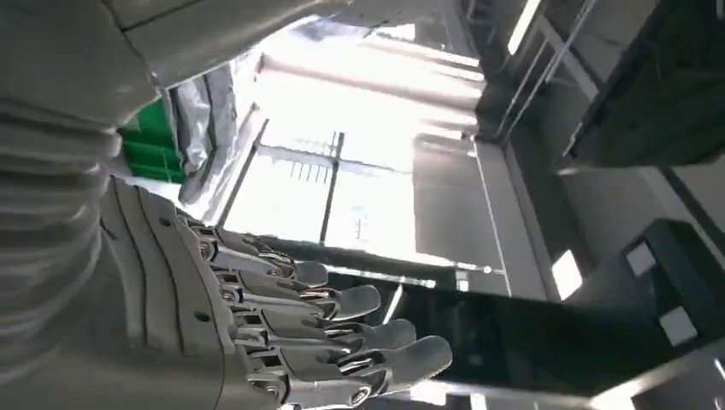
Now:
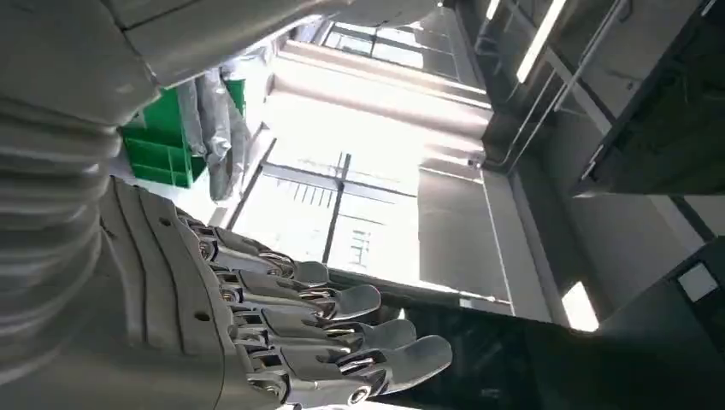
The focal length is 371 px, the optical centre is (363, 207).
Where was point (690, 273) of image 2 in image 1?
[636, 251]
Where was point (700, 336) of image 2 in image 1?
[641, 306]
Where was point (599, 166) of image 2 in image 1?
[579, 144]
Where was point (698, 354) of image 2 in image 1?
[639, 320]
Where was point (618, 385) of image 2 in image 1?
[576, 350]
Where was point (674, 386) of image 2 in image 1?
[619, 348]
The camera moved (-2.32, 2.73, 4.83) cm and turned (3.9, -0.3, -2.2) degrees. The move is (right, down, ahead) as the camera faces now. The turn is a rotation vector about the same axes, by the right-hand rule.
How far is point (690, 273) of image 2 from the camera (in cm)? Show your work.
In image 1: (636, 251)
Lens distortion: small
Corrected for the turn = (636, 251) rotated by (-3.9, 0.3, 2.2) degrees = (640, 288)
Parallax in x = 640 − 690 = -50 px
Pixels from centre = 640 − 363 = 277 px
Depth = (focal length × move right − pixels from centre × move ahead) ÷ parallax = (371 × (-2.32) − 277 × 4.83) ÷ (-50) = (-860.72 − 1337.91) ÷ (-50) = -2198.63 ÷ (-50) = 44.0 cm
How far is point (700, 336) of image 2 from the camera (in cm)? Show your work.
In image 1: (641, 306)
Lens distortion: small
Corrected for the turn = (641, 306) rotated by (-3.9, 0.3, 2.2) degrees = (646, 345)
Parallax in x = 646 − 700 = -54 px
Pixels from centre = 646 − 363 = 283 px
Depth = (focal length × move right − pixels from centre × move ahead) ÷ parallax = (371 × (-2.32) − 283 × 4.83) ÷ (-54) = (-860.72 − 1366.89) ÷ (-54) = -2227.61 ÷ (-54) = 41.3 cm
